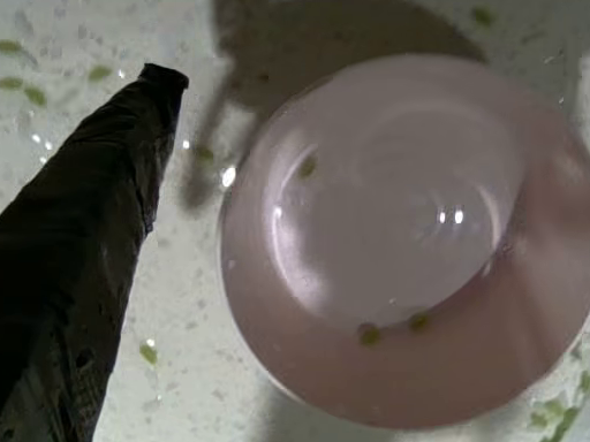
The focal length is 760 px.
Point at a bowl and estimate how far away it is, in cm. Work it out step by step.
Position in the image: (416, 212)
Endpoints: (328, 411), (497, 75)
Apparent size = √((497 - 328)² + (411 - 75)²) = 376 px
Actual size ≈ 12.8 cm
Distance = focal length · actual size / apparent size = 760 · 12.8 / 376 = 25.9 cm
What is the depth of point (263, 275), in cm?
26.2
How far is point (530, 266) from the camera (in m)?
0.266
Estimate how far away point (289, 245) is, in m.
0.266
